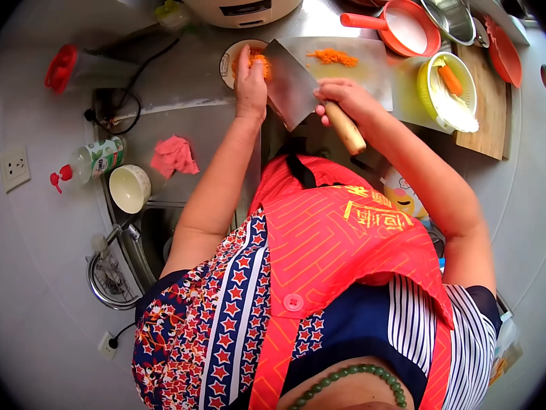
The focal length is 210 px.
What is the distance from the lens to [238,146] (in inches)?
12.31

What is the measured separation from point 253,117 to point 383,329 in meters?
0.32

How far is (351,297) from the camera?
0.556ft

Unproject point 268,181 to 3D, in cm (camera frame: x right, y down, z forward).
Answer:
(-1.1, -5.9, 53.4)

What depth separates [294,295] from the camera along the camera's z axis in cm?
16.1

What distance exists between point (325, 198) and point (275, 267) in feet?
0.36

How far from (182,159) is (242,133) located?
0.857ft

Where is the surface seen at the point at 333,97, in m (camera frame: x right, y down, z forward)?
(0.084, -0.150, 0.256)

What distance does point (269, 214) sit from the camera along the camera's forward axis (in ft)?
0.76

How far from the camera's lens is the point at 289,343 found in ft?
0.44

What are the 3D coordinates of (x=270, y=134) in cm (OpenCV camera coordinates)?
(-1.4, -42.5, 121.5)

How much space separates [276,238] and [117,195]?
1.879 feet

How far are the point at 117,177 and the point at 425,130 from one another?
87.7 centimetres

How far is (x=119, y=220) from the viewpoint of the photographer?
567mm

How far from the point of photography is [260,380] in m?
0.11

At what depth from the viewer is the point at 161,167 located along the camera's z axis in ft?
1.69

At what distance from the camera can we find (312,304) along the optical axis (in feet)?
0.52
